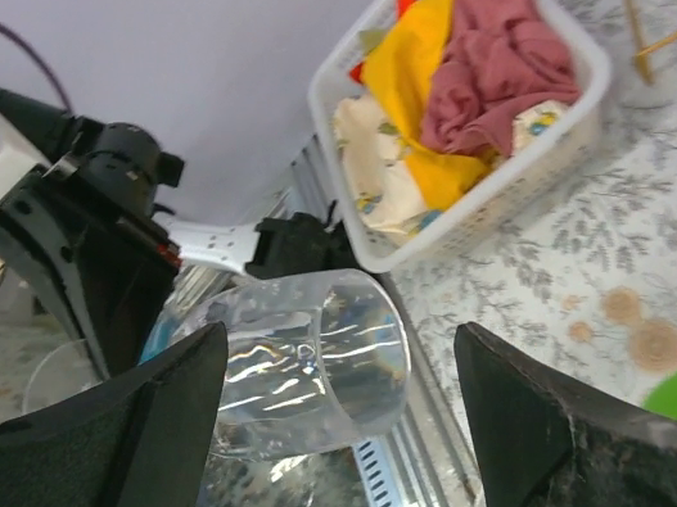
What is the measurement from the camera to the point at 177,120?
2.444 ft

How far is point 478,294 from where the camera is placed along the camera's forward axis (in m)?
0.50

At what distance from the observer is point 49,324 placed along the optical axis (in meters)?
2.38

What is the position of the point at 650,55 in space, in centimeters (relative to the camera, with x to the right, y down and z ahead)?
(28.2, -17.9, 45.0)

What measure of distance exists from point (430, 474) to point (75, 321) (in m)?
0.35

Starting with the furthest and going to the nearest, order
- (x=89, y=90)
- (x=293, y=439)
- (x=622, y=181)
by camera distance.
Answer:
(x=89, y=90) > (x=622, y=181) > (x=293, y=439)

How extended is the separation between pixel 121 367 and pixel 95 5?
1.714 feet

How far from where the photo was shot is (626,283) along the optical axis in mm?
401

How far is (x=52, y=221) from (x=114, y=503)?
240 mm

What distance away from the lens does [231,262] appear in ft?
1.81

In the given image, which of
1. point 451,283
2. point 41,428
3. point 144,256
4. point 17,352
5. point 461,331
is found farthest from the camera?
point 17,352

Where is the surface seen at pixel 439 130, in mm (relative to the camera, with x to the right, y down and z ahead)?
(92, -112, 457)

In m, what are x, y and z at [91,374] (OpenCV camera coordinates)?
(-0.134, 0.065, 0.271)

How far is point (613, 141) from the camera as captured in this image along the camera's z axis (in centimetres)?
44.8

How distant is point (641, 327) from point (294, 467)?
1.380ft

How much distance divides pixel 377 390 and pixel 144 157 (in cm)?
27.5

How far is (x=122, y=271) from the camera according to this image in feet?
1.00

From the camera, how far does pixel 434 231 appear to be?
43.0cm

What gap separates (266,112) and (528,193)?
453mm

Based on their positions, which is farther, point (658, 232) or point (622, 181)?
point (622, 181)

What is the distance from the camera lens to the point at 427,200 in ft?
1.44

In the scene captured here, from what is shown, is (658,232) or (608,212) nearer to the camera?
(658,232)

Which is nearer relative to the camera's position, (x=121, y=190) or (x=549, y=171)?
(x=121, y=190)
